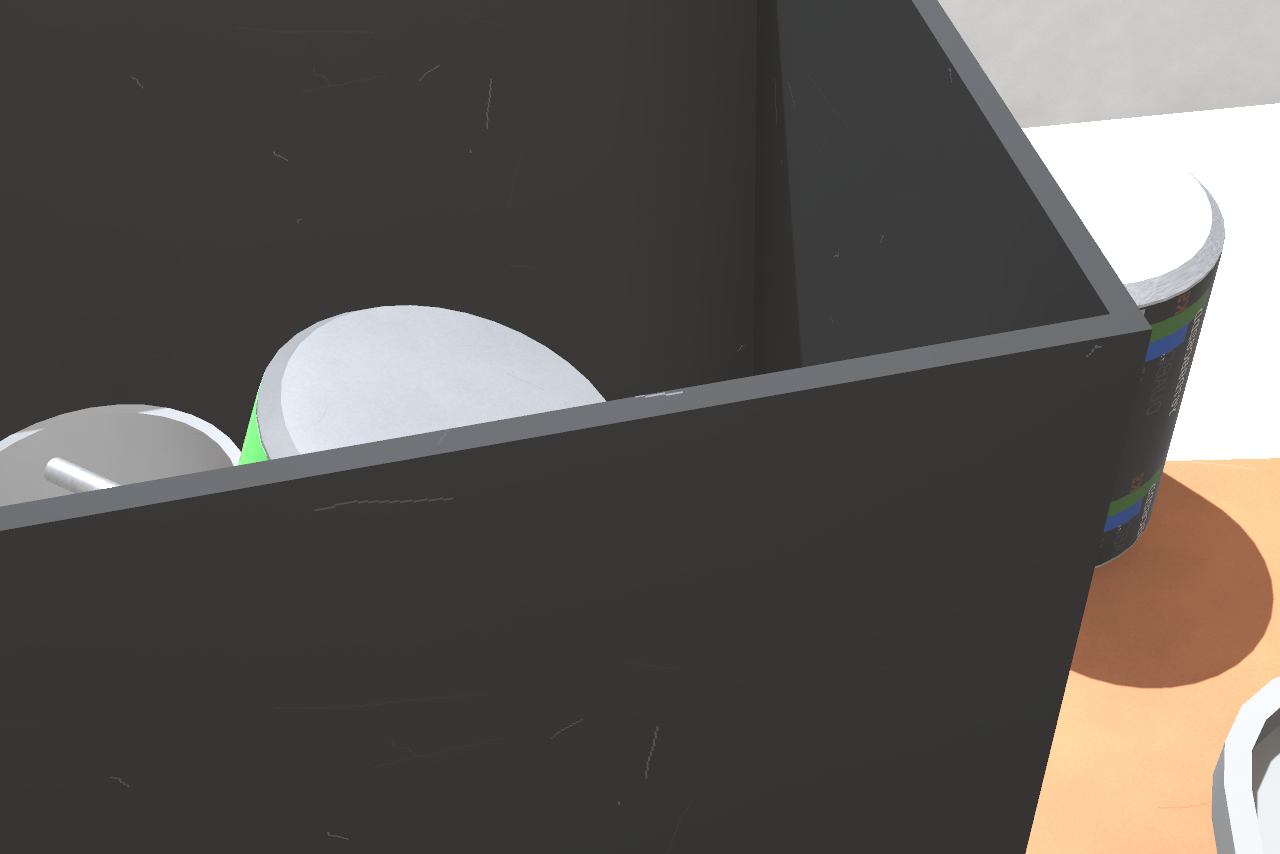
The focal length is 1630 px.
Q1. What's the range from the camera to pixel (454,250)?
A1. The depth of pixel (454,250) is 0.435 metres.

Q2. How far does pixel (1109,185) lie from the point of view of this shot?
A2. Pixel (1109,185) has a depth from the camera of 0.425 metres.

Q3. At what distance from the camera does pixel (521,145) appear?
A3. The camera sees pixel (521,145) at a depth of 0.416 metres.

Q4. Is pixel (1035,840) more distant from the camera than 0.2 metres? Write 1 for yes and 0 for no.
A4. 1

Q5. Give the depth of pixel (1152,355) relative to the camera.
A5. The estimated depth of pixel (1152,355) from the camera is 0.412 metres.

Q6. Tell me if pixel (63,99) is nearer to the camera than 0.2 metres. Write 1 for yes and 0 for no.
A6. 0

